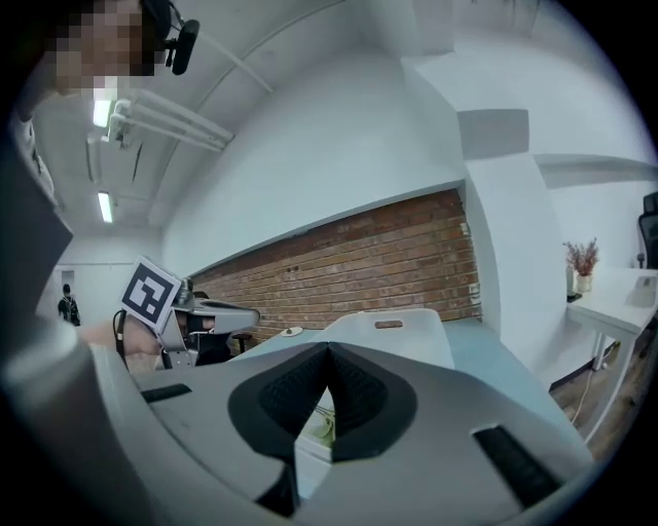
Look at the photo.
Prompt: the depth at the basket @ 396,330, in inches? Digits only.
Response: 14.6

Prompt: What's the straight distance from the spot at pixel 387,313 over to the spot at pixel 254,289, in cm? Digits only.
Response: 120.5

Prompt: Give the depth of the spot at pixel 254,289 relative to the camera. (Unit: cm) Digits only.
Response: 127.7

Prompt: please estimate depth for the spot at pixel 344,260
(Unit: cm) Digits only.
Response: 91.0

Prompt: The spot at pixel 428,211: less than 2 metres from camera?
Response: yes

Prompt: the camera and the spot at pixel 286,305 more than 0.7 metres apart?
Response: yes

